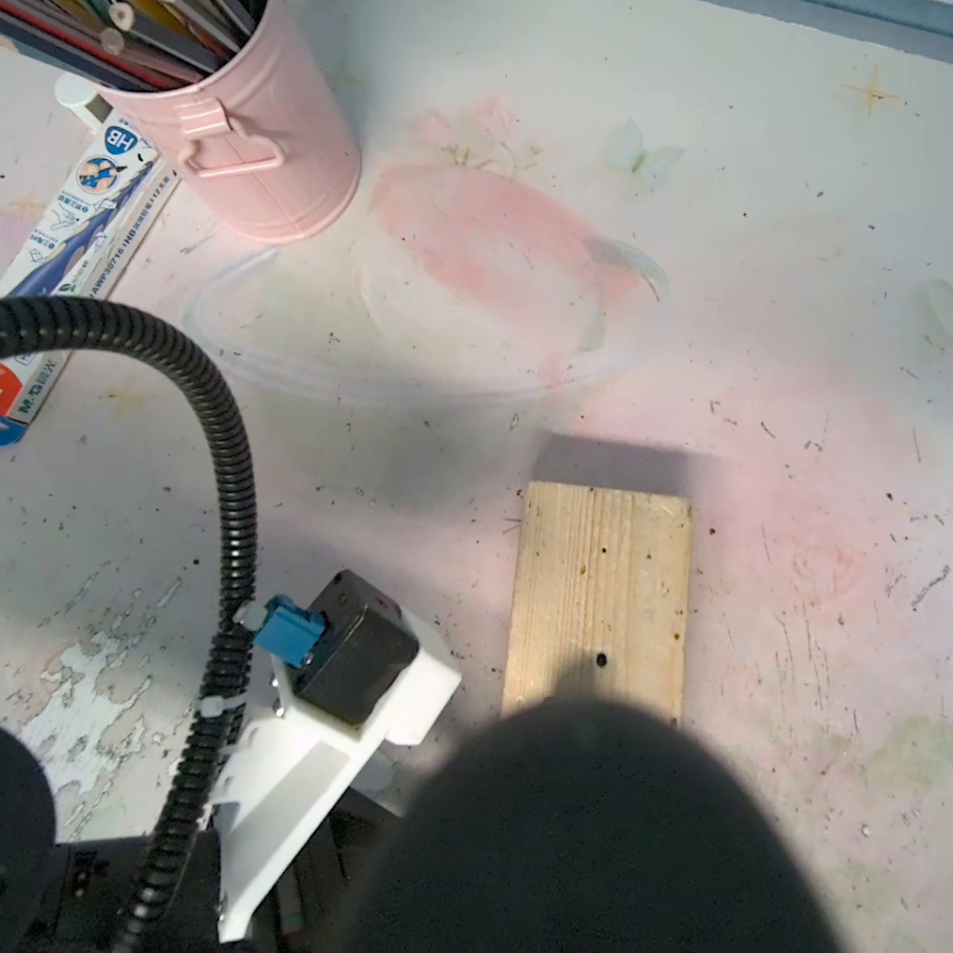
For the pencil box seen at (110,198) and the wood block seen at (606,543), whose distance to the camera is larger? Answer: pencil box
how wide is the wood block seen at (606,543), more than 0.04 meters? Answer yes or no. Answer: yes
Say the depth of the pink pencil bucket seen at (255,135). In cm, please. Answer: 29.2
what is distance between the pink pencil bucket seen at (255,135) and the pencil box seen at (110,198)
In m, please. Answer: 0.146
